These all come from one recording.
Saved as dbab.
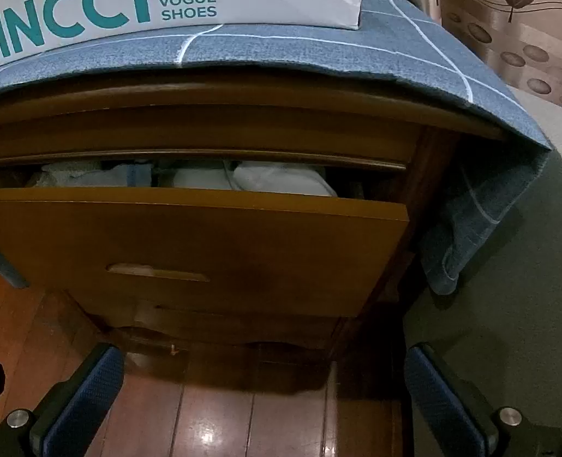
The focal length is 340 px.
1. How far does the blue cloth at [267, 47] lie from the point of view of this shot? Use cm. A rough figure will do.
12 cm
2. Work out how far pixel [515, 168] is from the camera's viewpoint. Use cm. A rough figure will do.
15 cm
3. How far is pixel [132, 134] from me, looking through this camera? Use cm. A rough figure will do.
20 cm
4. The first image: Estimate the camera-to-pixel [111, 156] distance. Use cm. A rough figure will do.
22 cm
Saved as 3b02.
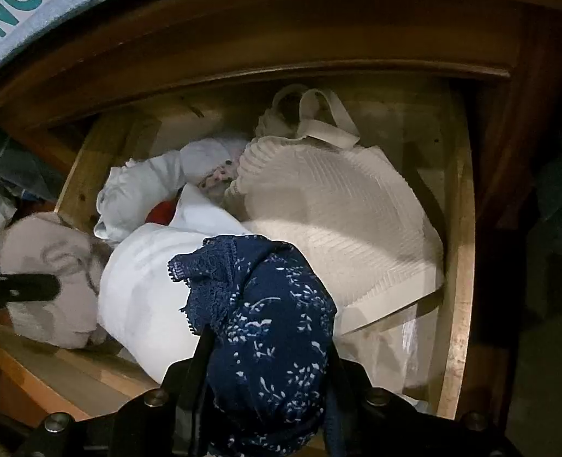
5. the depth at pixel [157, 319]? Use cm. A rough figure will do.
19 cm
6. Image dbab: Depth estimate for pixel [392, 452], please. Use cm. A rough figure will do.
41 cm
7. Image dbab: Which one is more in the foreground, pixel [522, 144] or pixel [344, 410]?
pixel [522, 144]
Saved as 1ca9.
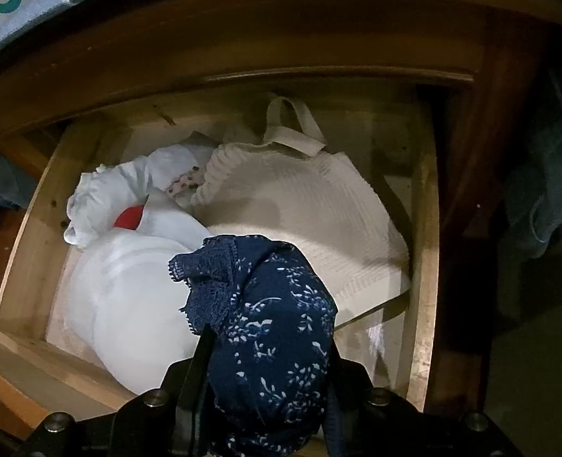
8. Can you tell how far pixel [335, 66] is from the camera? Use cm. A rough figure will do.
14 cm
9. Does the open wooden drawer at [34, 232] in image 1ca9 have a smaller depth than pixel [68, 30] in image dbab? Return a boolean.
false
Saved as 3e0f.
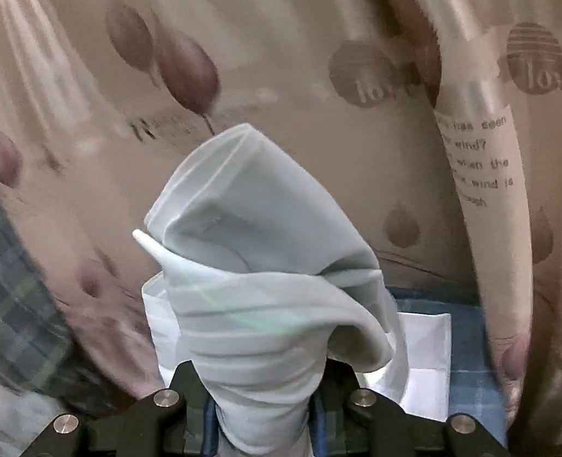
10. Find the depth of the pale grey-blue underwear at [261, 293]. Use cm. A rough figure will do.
6 cm
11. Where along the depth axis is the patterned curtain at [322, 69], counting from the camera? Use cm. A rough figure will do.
35 cm
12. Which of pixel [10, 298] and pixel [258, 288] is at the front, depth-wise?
pixel [258, 288]
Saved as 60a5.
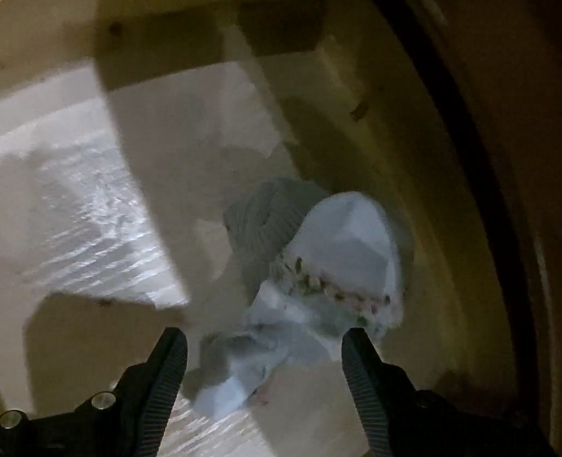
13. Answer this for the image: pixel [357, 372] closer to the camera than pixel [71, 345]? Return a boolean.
true
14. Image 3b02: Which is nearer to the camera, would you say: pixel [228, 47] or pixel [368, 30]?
pixel [368, 30]
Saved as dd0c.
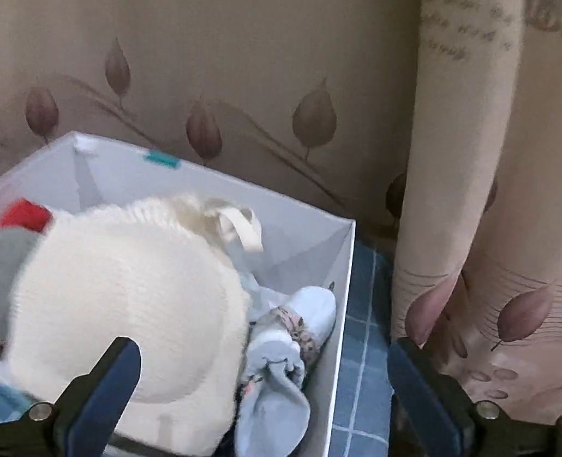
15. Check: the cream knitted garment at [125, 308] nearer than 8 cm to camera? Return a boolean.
false
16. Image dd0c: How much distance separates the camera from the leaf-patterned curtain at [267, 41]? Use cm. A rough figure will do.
33 cm
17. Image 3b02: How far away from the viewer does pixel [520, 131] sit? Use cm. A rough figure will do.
14 cm
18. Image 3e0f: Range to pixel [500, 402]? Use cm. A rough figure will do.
31 cm
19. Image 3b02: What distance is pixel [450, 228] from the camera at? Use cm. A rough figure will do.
19 cm
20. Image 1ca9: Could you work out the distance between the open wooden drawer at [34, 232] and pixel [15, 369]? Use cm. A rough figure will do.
16 cm
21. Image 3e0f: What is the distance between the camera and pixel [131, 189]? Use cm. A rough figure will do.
54 cm
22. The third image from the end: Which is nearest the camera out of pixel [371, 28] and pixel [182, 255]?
pixel [182, 255]
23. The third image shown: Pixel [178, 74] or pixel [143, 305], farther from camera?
pixel [143, 305]
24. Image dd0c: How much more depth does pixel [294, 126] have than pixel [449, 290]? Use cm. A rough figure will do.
13 cm
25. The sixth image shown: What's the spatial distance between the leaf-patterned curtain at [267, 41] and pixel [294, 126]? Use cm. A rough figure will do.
11 cm
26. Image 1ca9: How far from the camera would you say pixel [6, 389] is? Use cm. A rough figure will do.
13 cm
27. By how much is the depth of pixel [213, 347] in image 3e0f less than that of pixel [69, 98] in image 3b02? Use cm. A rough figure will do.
13 cm
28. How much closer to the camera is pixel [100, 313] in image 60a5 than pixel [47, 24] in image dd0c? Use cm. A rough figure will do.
19 cm
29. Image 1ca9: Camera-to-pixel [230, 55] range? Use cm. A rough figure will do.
14 cm
